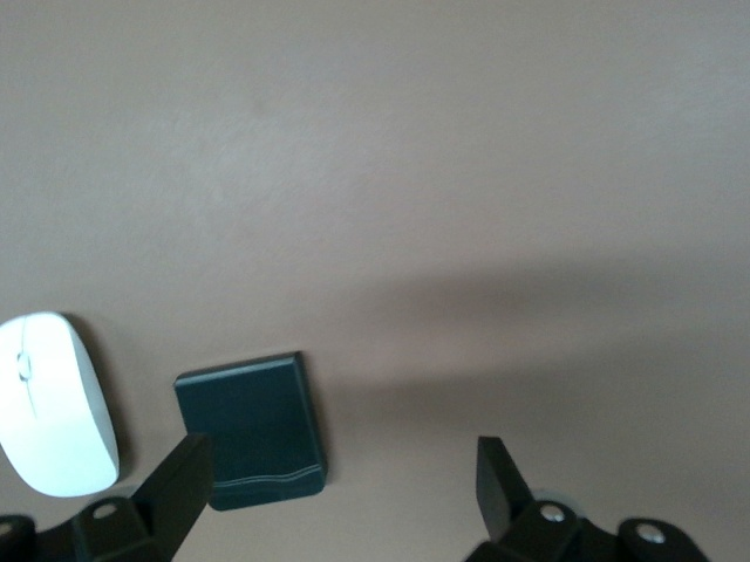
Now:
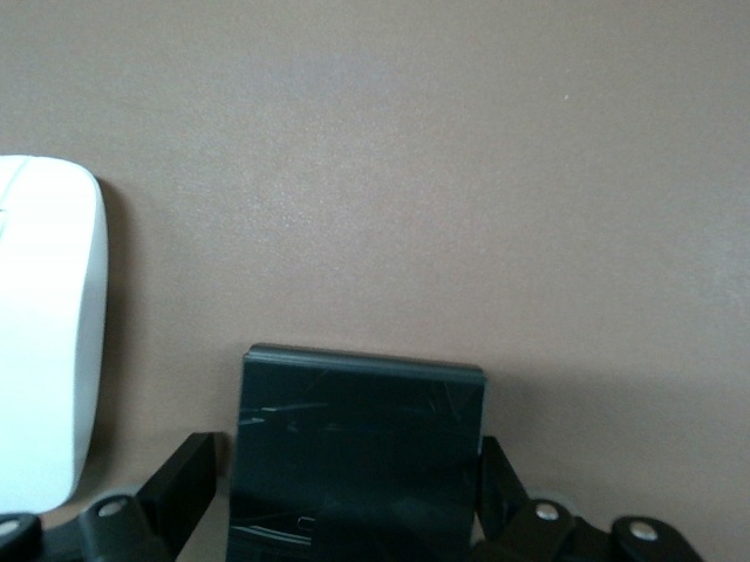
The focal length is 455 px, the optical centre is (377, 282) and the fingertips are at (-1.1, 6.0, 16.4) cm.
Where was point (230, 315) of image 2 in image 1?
[168, 359]
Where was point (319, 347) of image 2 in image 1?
[231, 361]
